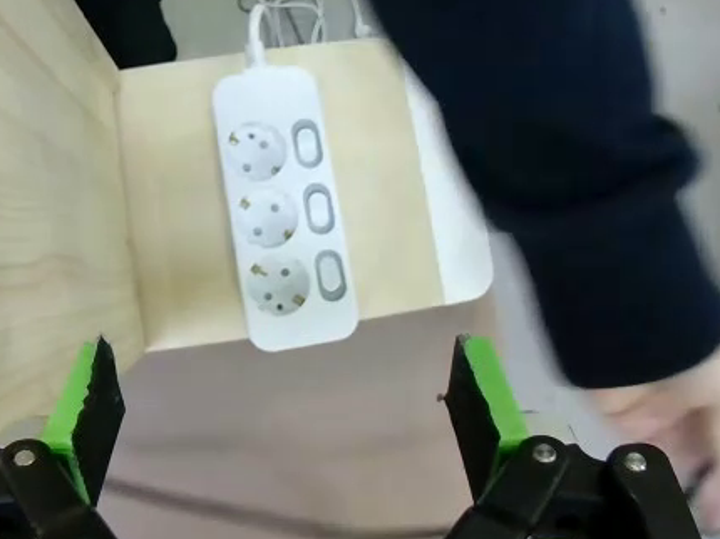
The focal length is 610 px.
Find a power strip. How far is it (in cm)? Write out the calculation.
Position in the image: (295, 280)
Opposite edges: (259, 65), (306, 346)
Size in the image = √((306 - 259)² + (346 - 65)²) = 285 px
True size ≈ 18.0 cm
Distance = focal length × true size / size in the image = 610 × 18.0 / 285 = 38.5 cm
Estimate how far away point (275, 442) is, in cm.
44.3
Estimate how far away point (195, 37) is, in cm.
140.6
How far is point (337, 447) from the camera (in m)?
0.45
